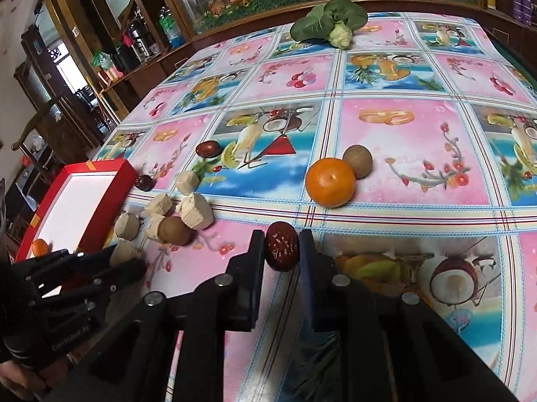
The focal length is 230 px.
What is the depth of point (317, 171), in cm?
13.7
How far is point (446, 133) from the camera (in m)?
0.153
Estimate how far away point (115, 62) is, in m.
1.173
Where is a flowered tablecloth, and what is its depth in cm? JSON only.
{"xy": [413, 142], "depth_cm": 15.8}
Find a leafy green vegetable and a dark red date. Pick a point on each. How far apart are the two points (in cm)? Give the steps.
Leafy green vegetable: at (328, 22), depth ≈ 29.4 cm
Dark red date: at (280, 249), depth ≈ 10.9 cm
Difference across the image ≈ 29.3 cm
Depth difference = 29.4 - 10.9 = 18.5 cm
Straight-line distance = sqrt(difference across the image^2 + depth difference^2) = sqrt(29.3^2 + 18.5^2) = 34.7 cm
